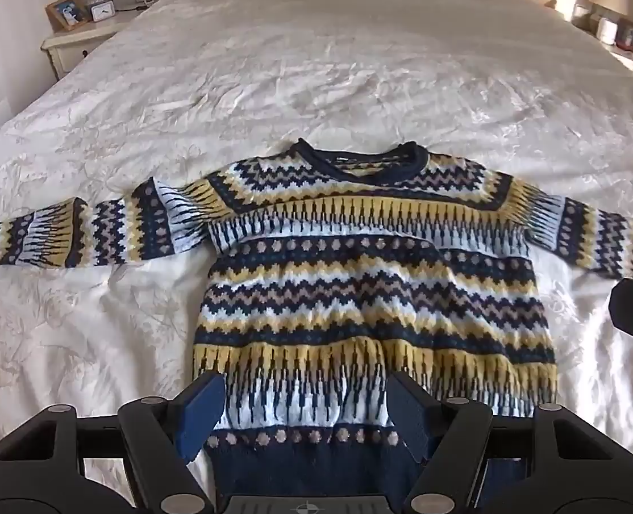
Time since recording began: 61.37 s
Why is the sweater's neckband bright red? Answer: It isn't red; it's dark navy.
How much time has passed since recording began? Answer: 61.37 s
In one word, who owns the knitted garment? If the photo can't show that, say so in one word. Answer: Unknown
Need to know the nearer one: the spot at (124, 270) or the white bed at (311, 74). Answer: the spot at (124, 270)
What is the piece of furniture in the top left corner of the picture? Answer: It is a small pale cabinet, like a bedside table, with a few things on top.
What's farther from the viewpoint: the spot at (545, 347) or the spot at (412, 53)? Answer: the spot at (412, 53)
